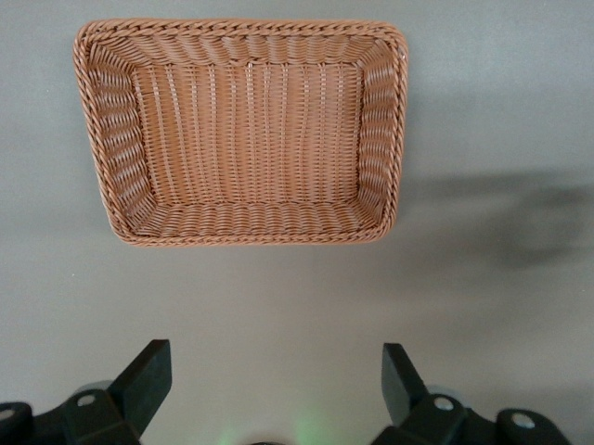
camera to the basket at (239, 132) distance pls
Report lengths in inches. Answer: Its depth is about 17.6 in.
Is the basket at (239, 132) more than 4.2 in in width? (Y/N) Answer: Y.
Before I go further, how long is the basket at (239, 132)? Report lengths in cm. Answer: Looks like 34.3 cm.
